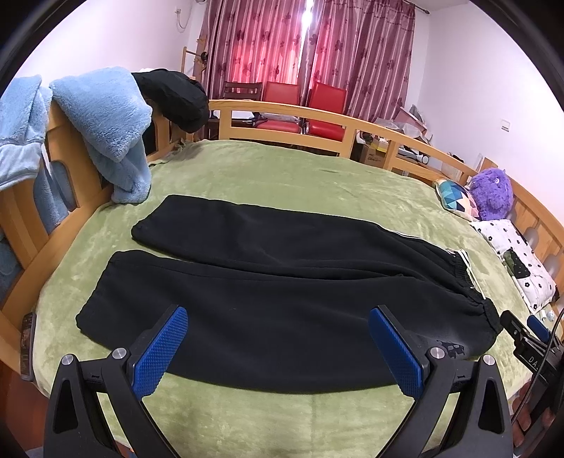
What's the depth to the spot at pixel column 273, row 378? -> Close to 10.3 inches.
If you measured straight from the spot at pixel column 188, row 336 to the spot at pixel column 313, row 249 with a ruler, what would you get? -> My estimate is 12.4 inches.
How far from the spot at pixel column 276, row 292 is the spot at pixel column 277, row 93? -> Somewhere around 85.1 inches.
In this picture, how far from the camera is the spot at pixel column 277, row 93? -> Somewhere near 71.4 inches.
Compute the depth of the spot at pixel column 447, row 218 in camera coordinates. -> Somewhere near 32.2 inches.
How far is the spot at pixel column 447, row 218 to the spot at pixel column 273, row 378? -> approx 41.3 inches
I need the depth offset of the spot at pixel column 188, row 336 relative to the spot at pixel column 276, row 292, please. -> Roughly -3.3 inches.
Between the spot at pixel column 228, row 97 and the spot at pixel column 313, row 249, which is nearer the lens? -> Going with the spot at pixel column 313, row 249.
